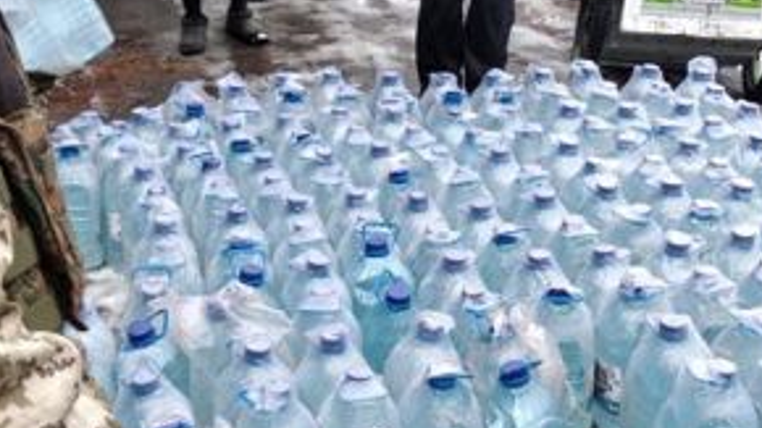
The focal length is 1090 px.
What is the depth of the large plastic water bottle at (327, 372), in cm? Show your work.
Endpoints: (352, 335), (298, 393)
True span ≈ 21.3 cm
Span in the image = √((352 - 298)² + (393 - 335)²) = 79 px
Distance = focal length × true span / span in the image = 1090 × 21.3 / 79 = 293.9 cm
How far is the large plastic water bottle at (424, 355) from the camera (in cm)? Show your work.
Endpoints: (384, 378), (453, 325)
True span ≈ 24.1 cm
Span in the image = √((453 - 384)² + (378 - 325)²) = 87 px
Distance = focal length × true span / span in the image = 1090 × 24.1 / 87 = 301.9 cm
